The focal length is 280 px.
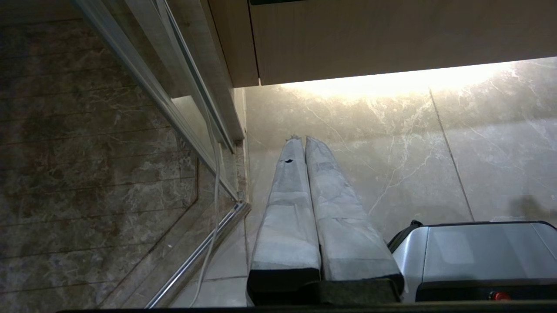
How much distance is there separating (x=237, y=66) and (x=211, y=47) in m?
0.126

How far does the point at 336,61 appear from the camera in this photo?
0.573 metres

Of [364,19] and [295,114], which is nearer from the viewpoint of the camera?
[364,19]

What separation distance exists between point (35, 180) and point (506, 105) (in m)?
1.350

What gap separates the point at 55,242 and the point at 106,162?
226mm

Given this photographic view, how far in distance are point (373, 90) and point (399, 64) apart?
0.256 m

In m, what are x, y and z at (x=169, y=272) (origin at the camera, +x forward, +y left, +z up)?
(0.661, 0.251, -0.257)

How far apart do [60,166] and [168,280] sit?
44.7 cm

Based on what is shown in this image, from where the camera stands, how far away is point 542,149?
2.553 ft

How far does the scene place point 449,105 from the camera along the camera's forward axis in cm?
83.5

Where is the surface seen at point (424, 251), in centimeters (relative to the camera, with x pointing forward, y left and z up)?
(46.8, -24.5, -14.6)

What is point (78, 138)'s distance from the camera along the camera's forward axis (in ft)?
2.623

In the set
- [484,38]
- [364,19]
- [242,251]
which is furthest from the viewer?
[242,251]

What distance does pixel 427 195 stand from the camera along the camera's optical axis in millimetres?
745

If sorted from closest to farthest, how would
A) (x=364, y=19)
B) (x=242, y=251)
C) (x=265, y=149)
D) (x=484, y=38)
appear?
1. (x=364, y=19)
2. (x=484, y=38)
3. (x=242, y=251)
4. (x=265, y=149)

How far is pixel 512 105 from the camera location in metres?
0.828

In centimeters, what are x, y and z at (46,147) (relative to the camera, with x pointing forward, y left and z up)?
(79.3, 64.9, 4.5)

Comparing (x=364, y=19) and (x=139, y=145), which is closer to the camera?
(x=364, y=19)

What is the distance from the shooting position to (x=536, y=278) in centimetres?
44.6

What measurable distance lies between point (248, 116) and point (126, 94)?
1.227 feet

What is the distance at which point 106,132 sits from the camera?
80.4cm

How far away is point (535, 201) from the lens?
2.399ft
